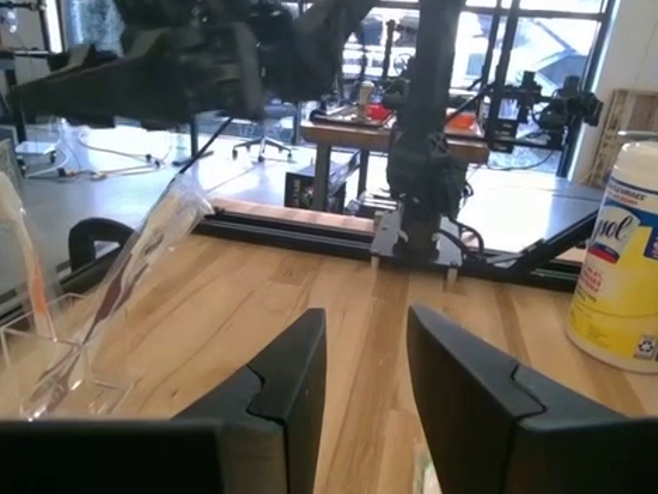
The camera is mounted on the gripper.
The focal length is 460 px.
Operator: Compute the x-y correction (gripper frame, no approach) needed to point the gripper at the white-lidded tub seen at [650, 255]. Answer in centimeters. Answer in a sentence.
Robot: The in-plane displacement from the gripper axis to the white-lidded tub seen at [650, 255] amounts to 27.7 cm right and 9.1 cm down.
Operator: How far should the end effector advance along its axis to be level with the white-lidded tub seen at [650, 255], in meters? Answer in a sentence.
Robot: Moving straight along its axis, the tool tip reaches the level of the white-lidded tub seen at [650, 255] after 0.281 m.
